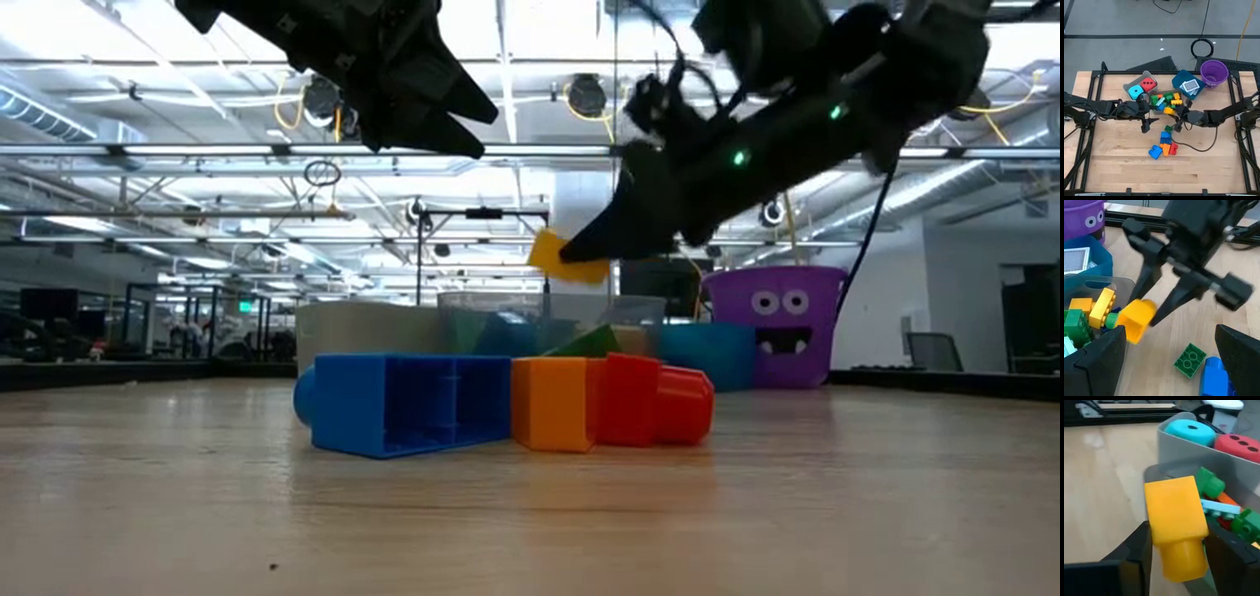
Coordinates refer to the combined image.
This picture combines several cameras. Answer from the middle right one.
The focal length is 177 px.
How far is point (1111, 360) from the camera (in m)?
0.080
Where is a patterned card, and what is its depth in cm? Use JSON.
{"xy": [1071, 261], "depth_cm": 36.6}
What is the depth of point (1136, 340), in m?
0.201
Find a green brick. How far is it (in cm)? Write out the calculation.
Pixel: (1190, 359)
Edge pixels: (1181, 372), (1200, 348)
Size in pixels = sqrt((1200 - 1181)^2 + (372 - 348)^2) = 31 px
Physical size: about 4.7 cm
Depth = focal length * physical size / size in pixels = 177 * 4.7 / 31 = 26.8 cm
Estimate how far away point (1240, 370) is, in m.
0.081
